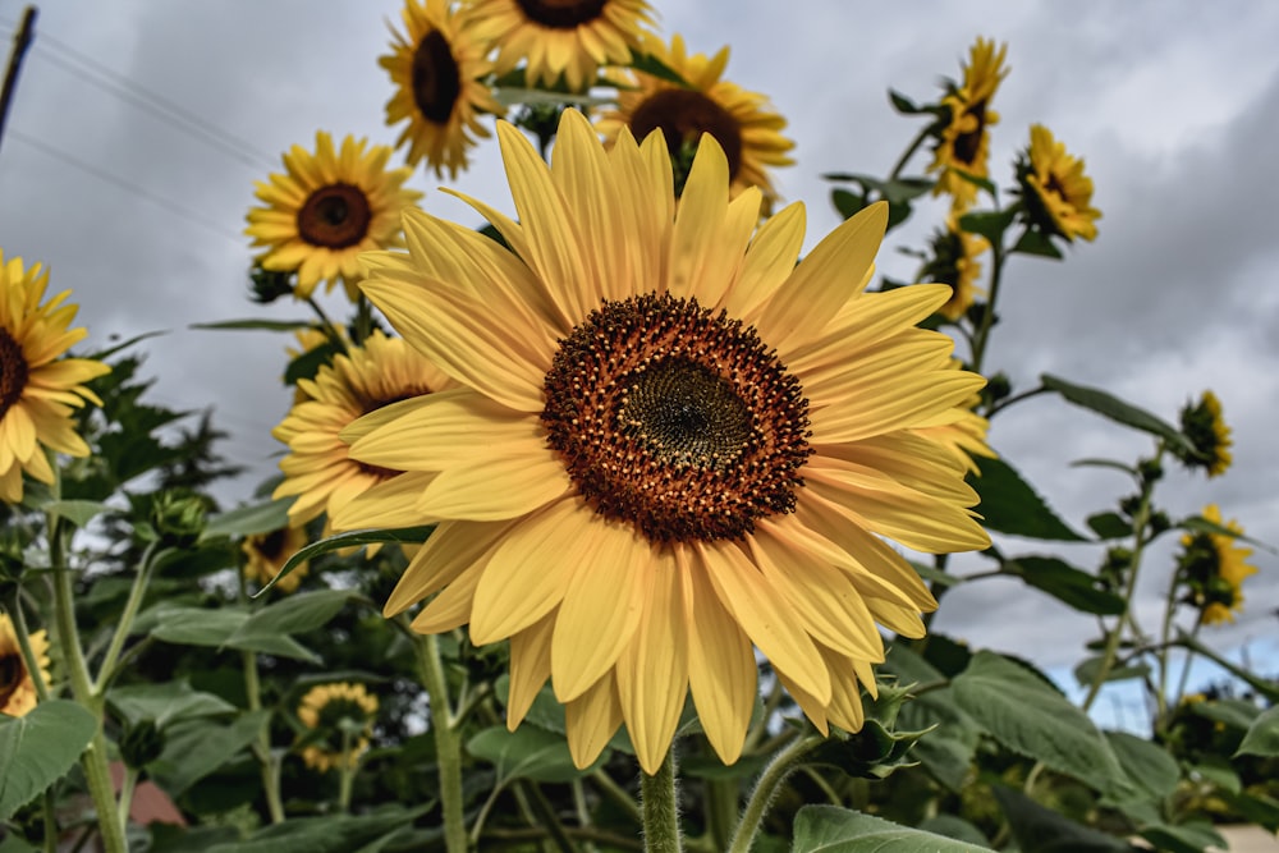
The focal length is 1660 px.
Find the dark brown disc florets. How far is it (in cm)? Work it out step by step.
Pixel: (675, 420)
Edge pixels: (560, 345), (793, 494)
Size in pixels = √((793 − 560)² + (494 − 345)²) = 277 px
Actual size ≈ 7.7 cm
Distance from the camera = focal length × actual size ÷ size in pixels = 1660 × 7.7 ÷ 277 = 46.1 cm
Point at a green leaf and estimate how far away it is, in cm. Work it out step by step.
Pixel: (1036, 721)
Edge pixels: (966, 669), (1126, 785)
Size in pixels = √((1126 − 966)² + (785 − 669)²) = 198 px
Actual size ≈ 7.7 cm
Distance from the camera = focal length × actual size ÷ size in pixels = 1660 × 7.7 ÷ 198 = 64.6 cm
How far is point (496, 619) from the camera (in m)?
0.416
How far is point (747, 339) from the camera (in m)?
0.470
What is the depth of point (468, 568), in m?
0.427
